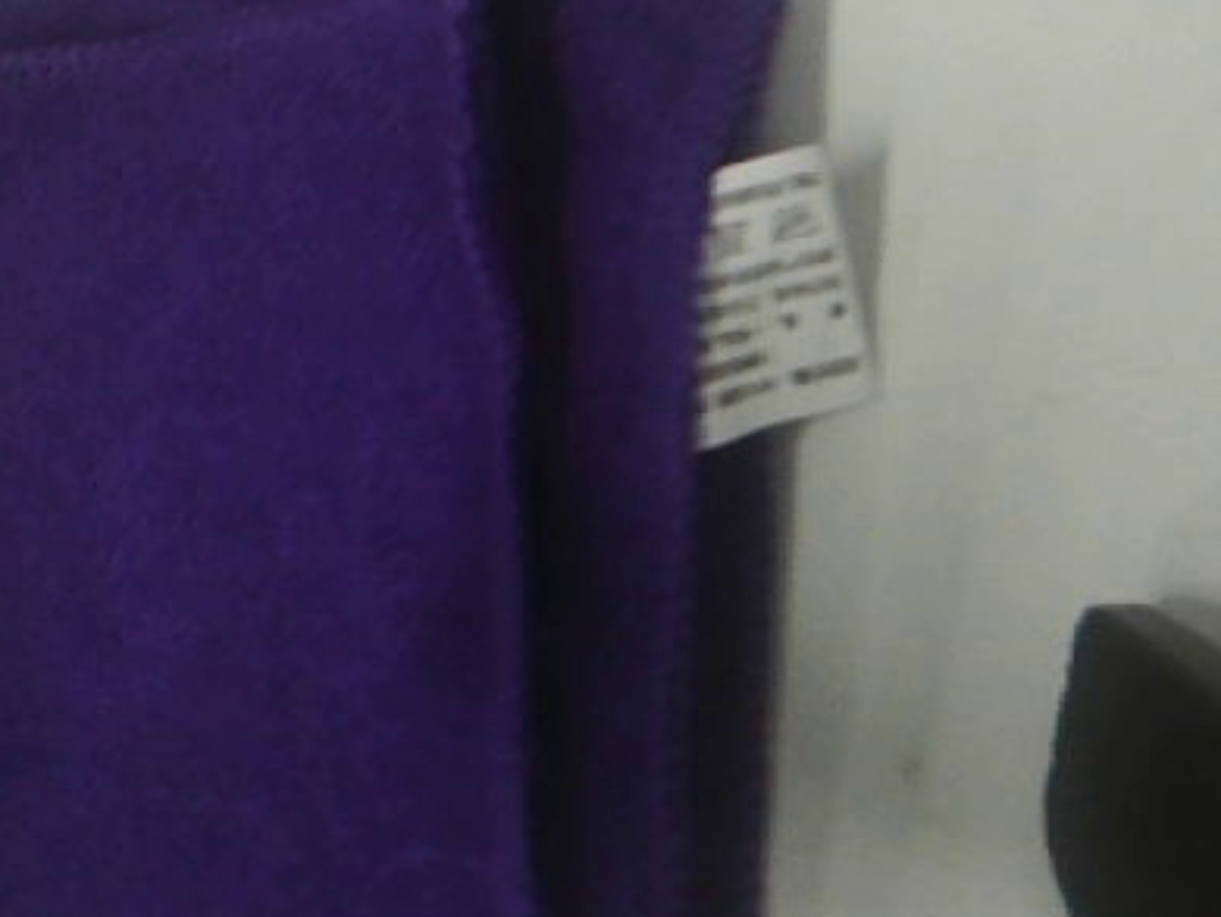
1. How long do you think the white label is?
0.03 meters.
2. For a 0.03 meters opening, is the white label narrow enough?
A. Yes
B. No
A
3. Estimate depth: the white label.
A. 0.27 meters
B. 0.43 meters
C. 0.17 meters
C
